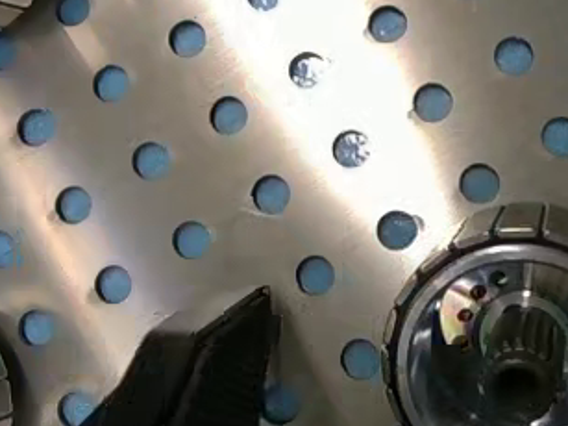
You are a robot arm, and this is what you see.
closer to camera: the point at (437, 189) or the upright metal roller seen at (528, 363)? The upright metal roller seen at (528, 363), by the look of it.
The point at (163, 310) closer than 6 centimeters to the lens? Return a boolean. false
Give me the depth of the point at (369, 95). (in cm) Somewhere near 11.5 centimeters.
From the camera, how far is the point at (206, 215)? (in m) 0.120 meters, roughly.
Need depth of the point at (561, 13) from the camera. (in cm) 10.8 centimeters.
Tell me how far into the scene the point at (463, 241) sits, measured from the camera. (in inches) Close to 3.6 inches.
